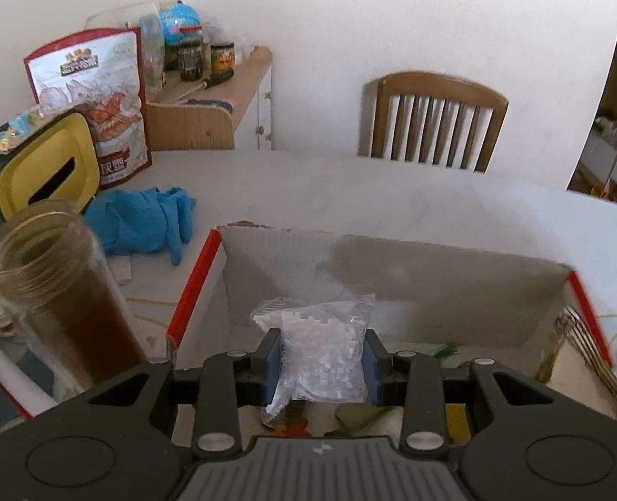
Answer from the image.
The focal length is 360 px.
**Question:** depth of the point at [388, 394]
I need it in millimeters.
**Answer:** 96 millimeters

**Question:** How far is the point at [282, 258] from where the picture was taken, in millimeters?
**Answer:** 255 millimeters

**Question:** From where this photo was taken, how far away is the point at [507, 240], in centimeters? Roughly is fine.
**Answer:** 42 centimeters

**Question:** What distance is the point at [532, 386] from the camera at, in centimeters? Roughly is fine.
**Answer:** 7 centimeters

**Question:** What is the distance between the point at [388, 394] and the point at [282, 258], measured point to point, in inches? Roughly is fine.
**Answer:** 7 inches

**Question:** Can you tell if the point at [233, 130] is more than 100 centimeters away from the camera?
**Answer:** no

